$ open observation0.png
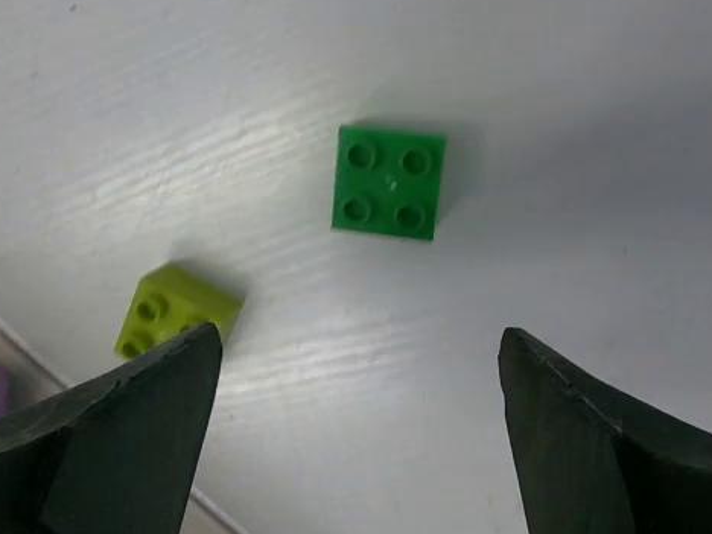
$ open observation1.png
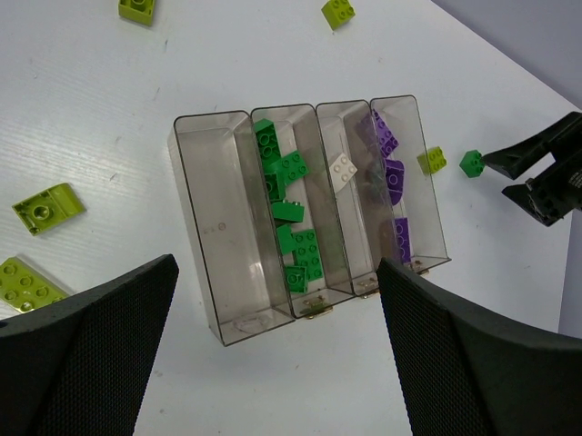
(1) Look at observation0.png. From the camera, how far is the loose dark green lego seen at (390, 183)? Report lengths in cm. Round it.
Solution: 18 centimetres
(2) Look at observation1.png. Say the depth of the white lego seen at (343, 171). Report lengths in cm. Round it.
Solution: 46 centimetres
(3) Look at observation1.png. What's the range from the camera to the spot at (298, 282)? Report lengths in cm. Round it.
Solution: 42 centimetres
